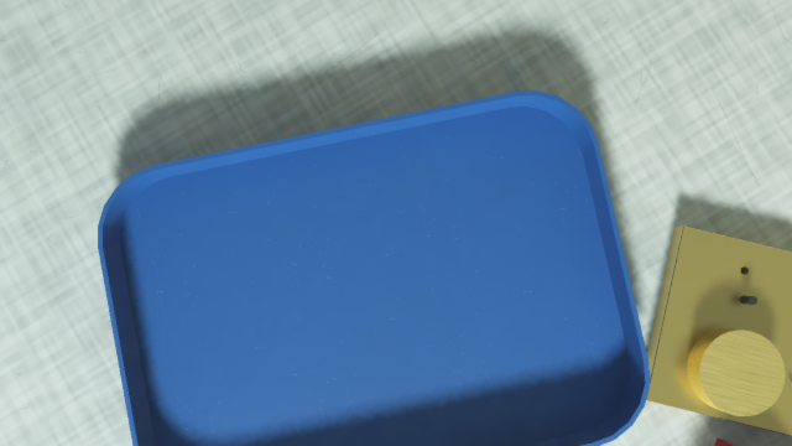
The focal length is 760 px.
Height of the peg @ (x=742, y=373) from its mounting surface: 1.9cm
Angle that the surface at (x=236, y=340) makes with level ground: 0°
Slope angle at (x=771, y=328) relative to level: 0°
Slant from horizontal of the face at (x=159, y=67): 0°
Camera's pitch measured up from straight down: 4°
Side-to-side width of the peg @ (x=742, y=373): 4.8cm
